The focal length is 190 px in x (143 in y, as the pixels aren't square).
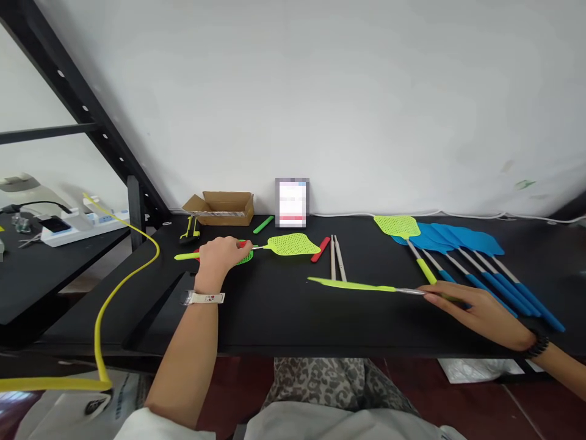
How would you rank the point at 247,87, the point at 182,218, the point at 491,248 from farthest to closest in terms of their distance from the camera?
the point at 182,218
the point at 491,248
the point at 247,87

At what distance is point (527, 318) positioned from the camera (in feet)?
0.97

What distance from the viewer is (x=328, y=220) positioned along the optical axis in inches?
21.50

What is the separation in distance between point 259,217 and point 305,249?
0.21 meters

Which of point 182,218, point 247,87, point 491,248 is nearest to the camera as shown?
point 247,87

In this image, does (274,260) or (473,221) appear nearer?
(274,260)

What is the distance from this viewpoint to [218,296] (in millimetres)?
282

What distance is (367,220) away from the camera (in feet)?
1.77

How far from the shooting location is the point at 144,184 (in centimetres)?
48.3

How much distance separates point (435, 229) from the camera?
0.49 metres

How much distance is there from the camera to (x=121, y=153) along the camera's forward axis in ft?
1.39

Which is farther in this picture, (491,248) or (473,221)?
(473,221)

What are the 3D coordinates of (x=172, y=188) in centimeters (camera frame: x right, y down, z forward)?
(-32.8, -11.4, 53.1)

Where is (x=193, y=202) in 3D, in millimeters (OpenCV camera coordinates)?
(-265, -61, 520)

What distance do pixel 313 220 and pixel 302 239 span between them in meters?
0.12

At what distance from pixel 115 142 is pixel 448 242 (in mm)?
783

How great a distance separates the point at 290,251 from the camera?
399 mm

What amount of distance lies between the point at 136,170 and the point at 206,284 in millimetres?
402

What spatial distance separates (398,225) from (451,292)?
27.4cm

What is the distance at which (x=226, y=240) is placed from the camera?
1.157ft

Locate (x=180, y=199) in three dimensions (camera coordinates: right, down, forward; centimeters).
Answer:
(-32.1, -7.6, 56.0)

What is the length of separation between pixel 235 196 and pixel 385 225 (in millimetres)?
414

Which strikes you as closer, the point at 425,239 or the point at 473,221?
the point at 425,239
